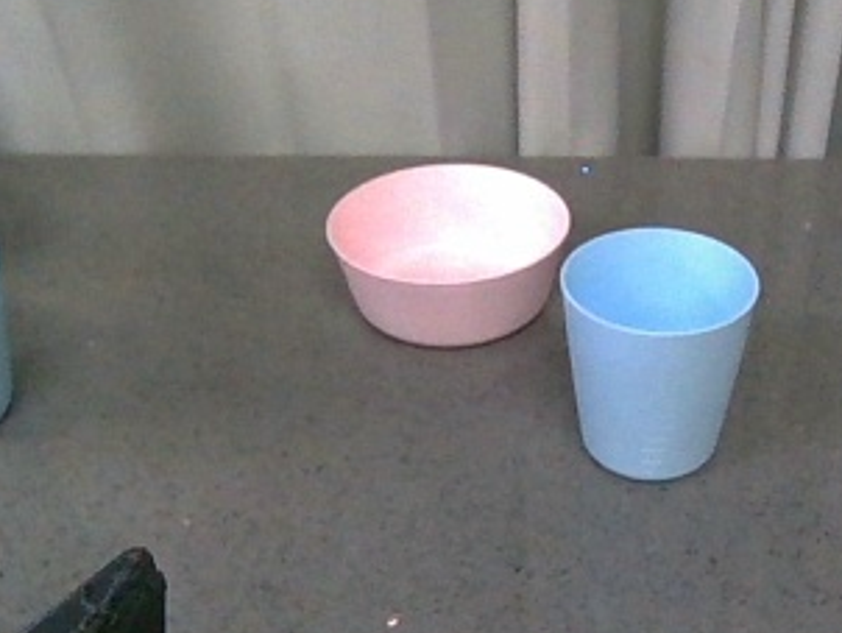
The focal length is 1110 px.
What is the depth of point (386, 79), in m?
0.700
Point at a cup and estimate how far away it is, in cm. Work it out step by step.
Location: (659, 299)
Opposite edges: (660, 230), (660, 478)
Span in the image = 478 - 230 = 248 px
Physical span: about 10.3 cm
Distance from the camera = focal length * physical span / span in the image = 1110 * 10.3 / 248 = 46.1 cm
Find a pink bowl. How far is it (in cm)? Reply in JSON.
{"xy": [444, 243], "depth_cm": 60.6}
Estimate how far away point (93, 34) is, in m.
0.695
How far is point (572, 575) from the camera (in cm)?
41.6
